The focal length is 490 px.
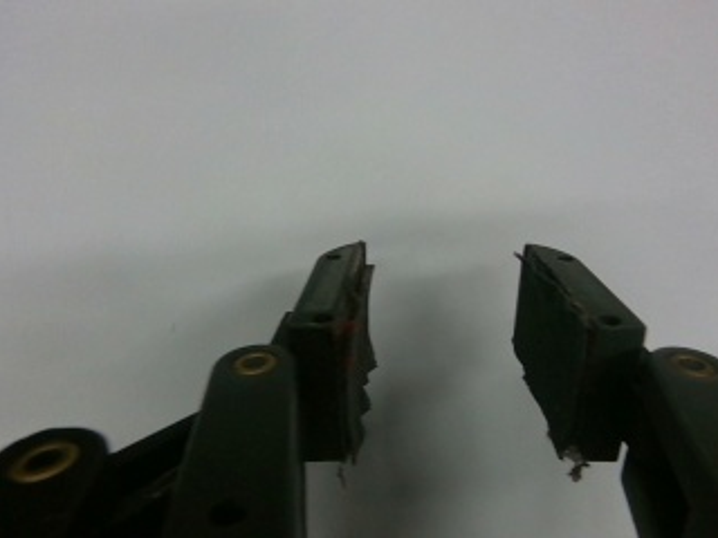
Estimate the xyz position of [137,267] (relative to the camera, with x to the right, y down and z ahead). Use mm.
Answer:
(-65, 0, 149)

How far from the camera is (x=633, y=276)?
144 millimetres

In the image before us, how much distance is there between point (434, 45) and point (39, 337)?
0.530 ft

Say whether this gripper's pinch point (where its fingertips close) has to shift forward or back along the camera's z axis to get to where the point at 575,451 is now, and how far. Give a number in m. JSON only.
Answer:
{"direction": "back", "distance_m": 0.035}

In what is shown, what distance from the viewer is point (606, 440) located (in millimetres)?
75

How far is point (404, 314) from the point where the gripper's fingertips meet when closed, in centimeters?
3.0

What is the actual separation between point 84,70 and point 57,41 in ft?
0.062

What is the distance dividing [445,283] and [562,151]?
0.066m

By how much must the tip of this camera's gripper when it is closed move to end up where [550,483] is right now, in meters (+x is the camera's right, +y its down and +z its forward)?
(0.031, 0.049, 0.011)

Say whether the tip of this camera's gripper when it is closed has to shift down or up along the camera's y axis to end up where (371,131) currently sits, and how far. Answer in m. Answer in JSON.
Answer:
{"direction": "up", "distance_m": 0.055}

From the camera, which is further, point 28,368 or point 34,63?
point 34,63

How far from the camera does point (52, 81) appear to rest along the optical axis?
178 mm

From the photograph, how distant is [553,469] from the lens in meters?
0.125

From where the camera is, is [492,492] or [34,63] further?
[34,63]

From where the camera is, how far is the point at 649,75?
0.576ft

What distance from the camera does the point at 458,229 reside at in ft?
0.498

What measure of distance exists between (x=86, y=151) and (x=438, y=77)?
0.123 m

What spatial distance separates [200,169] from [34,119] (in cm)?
6.1

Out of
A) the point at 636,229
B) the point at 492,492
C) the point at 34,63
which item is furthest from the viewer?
the point at 34,63

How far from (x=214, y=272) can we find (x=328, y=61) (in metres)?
0.090

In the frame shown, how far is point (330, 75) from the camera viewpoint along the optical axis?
0.583ft

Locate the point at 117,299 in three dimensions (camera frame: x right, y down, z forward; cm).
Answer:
(-6.9, 0.9, 14.5)

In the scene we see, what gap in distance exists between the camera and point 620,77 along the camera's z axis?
17.5cm

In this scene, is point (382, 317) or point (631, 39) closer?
point (382, 317)

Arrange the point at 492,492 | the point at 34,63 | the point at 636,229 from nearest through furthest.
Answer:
the point at 492,492
the point at 636,229
the point at 34,63

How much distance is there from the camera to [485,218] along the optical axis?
0.153m

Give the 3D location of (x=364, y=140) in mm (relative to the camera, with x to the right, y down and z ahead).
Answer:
(2, -44, 166)
